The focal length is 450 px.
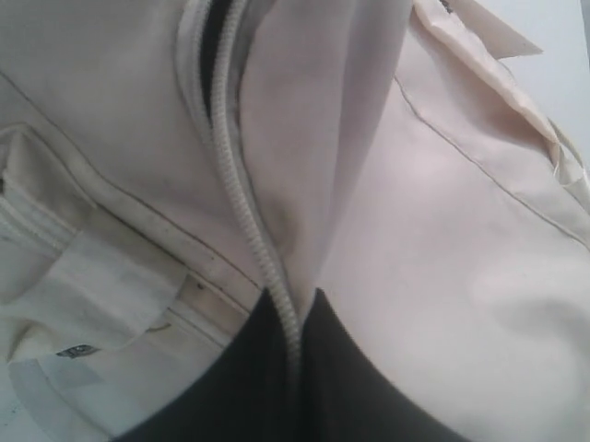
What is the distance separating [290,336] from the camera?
0.304 ft

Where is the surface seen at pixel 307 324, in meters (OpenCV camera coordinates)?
(0.003, 0.026, 0.095)

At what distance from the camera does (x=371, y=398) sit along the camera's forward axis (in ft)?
0.233

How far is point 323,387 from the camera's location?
74 mm

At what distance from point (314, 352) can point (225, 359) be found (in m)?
0.017

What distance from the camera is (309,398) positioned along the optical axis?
0.252 ft

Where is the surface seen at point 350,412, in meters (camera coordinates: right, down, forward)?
(0.008, 0.031, 0.066)

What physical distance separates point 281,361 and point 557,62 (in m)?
0.591

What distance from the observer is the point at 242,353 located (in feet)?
0.274

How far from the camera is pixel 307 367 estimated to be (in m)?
0.083

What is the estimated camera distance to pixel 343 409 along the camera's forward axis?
0.067 metres

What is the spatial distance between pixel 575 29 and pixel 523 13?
10.2cm

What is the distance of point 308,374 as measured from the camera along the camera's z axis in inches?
3.18

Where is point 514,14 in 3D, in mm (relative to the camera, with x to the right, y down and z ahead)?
(248, -211, 515)

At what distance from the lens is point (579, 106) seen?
55.5 centimetres

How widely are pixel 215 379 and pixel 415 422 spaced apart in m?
0.032

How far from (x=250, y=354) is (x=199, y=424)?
22 millimetres
